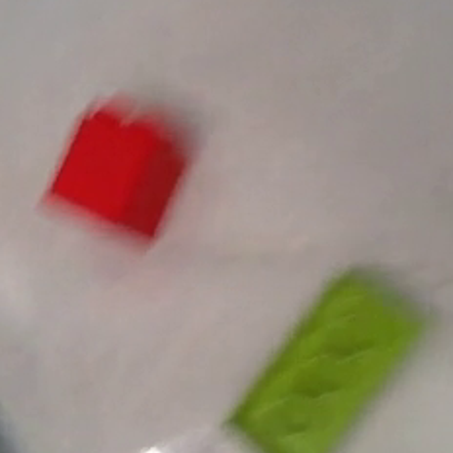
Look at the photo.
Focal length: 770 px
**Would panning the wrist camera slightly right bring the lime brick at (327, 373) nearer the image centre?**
yes

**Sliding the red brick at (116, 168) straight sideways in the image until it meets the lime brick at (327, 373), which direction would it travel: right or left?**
right

